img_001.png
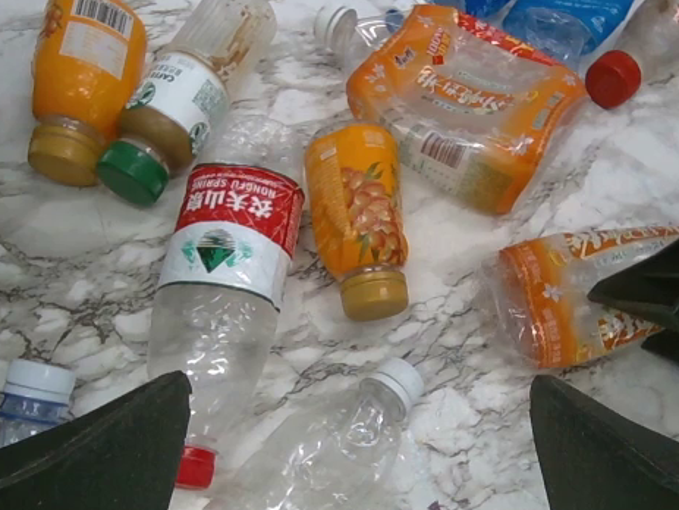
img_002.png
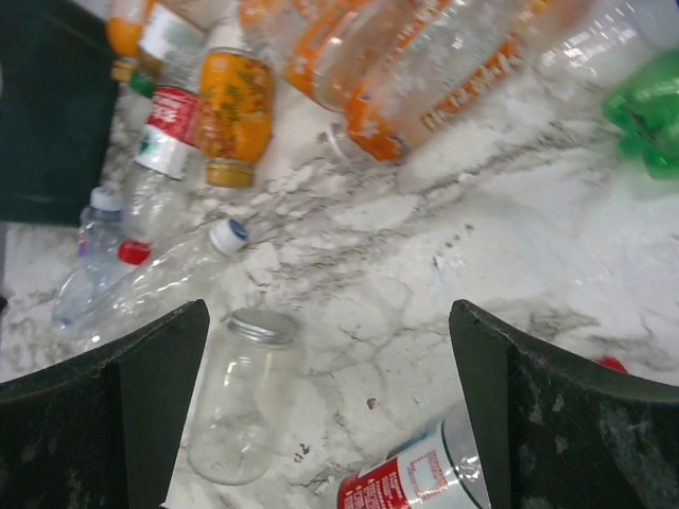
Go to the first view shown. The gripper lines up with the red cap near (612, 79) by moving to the right.
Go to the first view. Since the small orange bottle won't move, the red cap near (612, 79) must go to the left in the image to meet it.
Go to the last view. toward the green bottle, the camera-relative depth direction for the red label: closer
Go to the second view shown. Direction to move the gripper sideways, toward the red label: left.
